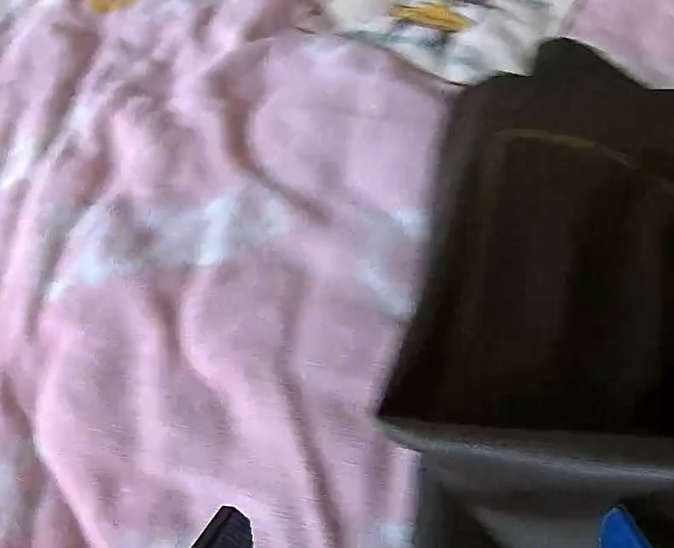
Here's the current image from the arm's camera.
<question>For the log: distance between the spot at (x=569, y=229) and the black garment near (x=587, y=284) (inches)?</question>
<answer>1.0 inches</answer>
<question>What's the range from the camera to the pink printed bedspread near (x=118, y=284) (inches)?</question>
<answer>10.0 inches</answer>
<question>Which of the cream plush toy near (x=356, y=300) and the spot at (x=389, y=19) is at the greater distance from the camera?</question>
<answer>not in this picture</answer>
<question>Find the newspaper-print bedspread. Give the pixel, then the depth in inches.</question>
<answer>newspaper-print bedspread not found</answer>
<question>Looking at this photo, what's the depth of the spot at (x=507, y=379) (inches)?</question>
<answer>6.7 inches</answer>
